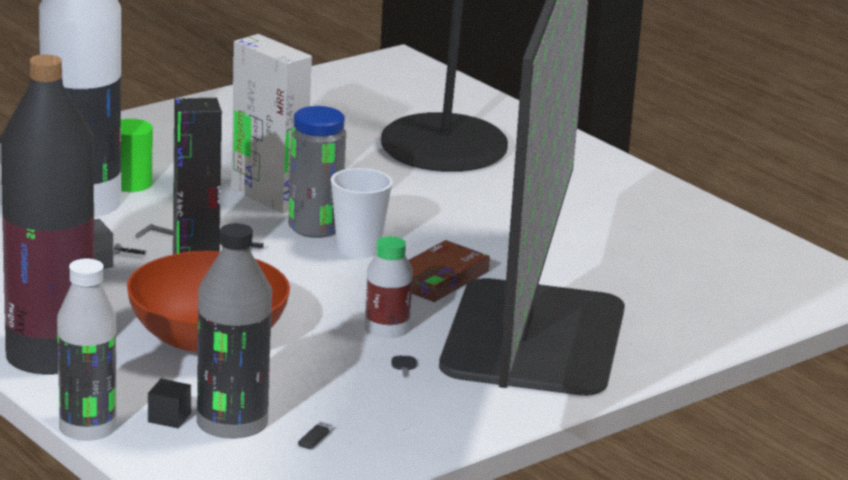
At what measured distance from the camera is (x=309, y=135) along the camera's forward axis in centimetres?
261.7

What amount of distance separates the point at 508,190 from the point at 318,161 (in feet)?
0.944

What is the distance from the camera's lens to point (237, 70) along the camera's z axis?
2.710 metres

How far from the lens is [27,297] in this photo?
7.614 ft

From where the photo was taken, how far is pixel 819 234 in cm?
495.9

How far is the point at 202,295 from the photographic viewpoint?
2.216 m

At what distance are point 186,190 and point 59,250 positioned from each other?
238mm

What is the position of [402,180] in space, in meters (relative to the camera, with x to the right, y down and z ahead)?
(-0.025, -0.070, 2.825)

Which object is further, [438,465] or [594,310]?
[594,310]

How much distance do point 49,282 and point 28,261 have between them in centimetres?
2.9

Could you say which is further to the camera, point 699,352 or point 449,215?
point 449,215

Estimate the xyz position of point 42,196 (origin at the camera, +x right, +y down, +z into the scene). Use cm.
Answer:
(-35.9, -4.1, 227.3)

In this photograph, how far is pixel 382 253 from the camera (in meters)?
2.432

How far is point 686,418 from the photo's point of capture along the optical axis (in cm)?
422.6

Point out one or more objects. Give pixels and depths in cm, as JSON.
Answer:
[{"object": "jar", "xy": [315, 169], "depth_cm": 262.7}]

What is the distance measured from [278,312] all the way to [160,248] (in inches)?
11.00

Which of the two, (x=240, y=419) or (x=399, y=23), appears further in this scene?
(x=399, y=23)

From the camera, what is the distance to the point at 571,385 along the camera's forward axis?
237.0 centimetres
